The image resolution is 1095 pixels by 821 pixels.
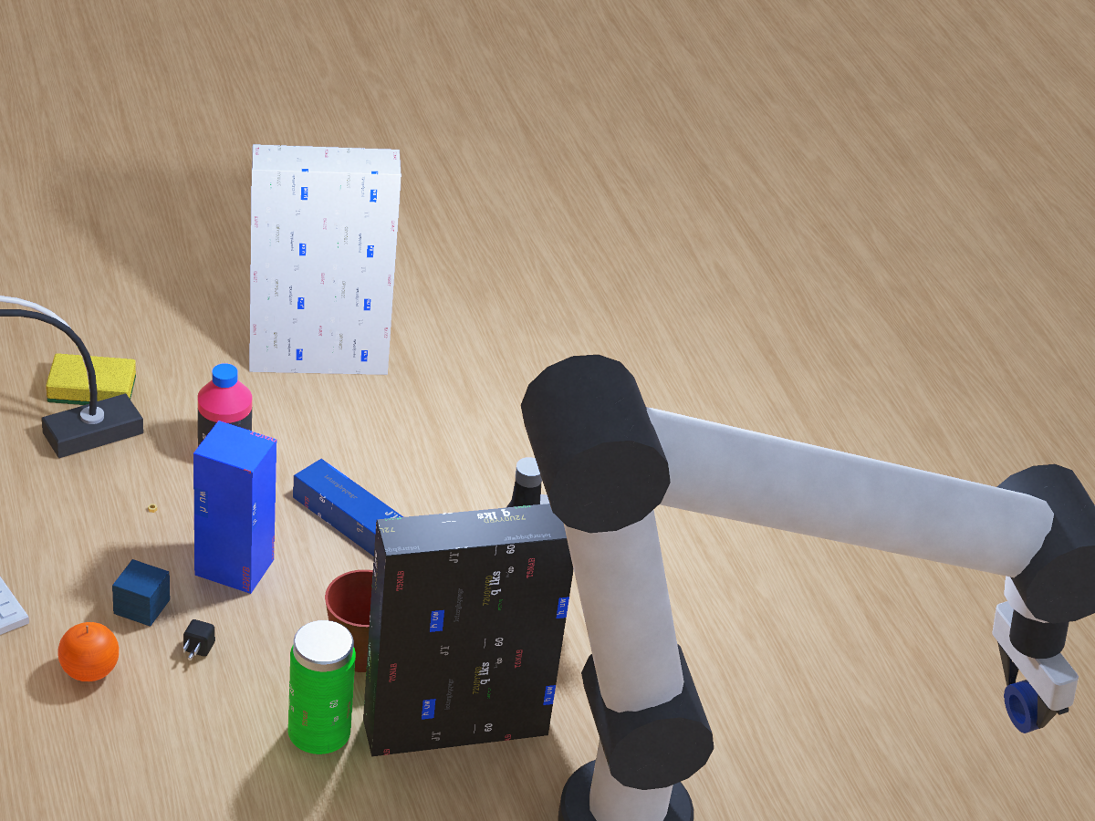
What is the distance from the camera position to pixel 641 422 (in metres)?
1.746

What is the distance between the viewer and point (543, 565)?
2063mm

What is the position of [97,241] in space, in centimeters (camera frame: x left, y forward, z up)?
(61.9, 284.0, 23.3)

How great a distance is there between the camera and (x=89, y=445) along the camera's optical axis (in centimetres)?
250.9

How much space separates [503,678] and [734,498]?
453mm

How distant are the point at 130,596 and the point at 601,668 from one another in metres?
0.609

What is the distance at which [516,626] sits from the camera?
211.2cm

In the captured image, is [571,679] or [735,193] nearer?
[571,679]

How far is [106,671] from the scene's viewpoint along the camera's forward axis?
7.261ft

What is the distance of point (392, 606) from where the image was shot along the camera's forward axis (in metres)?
2.049

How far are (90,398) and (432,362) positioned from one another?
1.499 ft

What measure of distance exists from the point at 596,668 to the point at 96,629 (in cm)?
57.9

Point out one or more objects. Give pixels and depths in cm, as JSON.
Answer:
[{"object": "jar", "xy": [321, 687], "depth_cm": 211.4}, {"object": "plug", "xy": [199, 639], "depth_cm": 225.8}]

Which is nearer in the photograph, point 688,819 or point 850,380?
point 688,819

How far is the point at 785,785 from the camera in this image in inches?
87.40

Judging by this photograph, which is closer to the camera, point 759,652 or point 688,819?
point 688,819

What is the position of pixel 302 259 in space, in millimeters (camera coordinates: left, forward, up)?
(303, 2551, 187)

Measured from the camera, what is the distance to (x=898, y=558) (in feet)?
8.245
